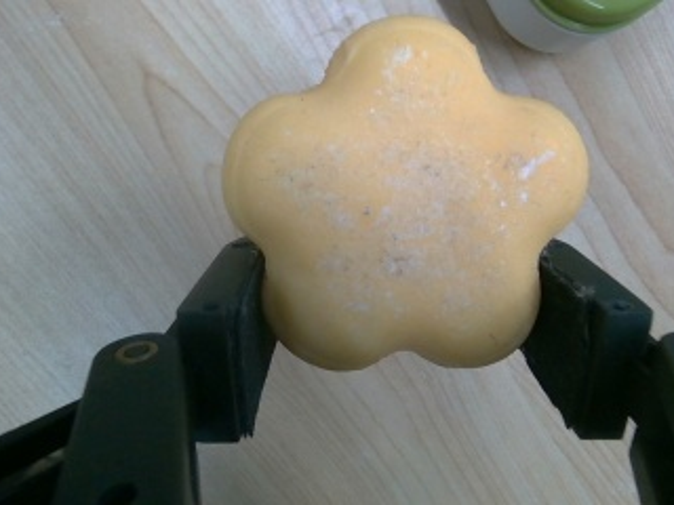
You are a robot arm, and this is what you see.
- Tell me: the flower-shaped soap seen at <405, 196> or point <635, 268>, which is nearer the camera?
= flower-shaped soap seen at <405, 196>
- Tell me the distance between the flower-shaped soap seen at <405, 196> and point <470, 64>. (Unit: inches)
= 0.8
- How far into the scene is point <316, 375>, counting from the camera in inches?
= 6.0
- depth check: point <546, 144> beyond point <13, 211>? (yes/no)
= no
